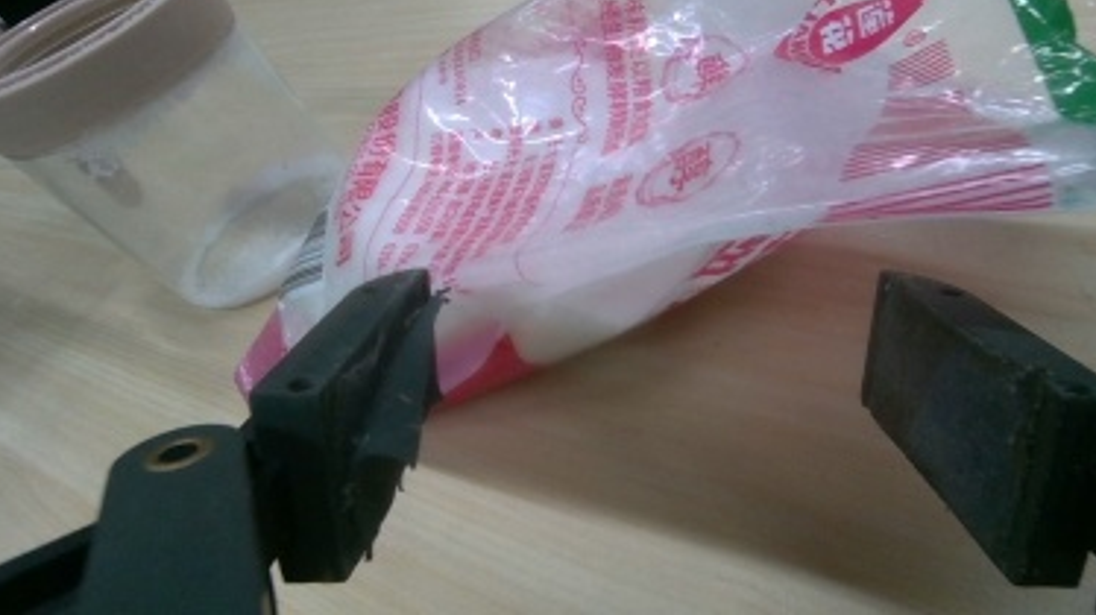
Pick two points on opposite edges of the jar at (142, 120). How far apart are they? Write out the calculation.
Real size ≈ 7.8 cm
Opposite edges: (75, 209), (230, 7)
Apparent size = √((230 − 75)² + (209 − 7)²) = 255 px
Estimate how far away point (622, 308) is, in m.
0.125
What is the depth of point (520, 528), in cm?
14.2
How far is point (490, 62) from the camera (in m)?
0.158
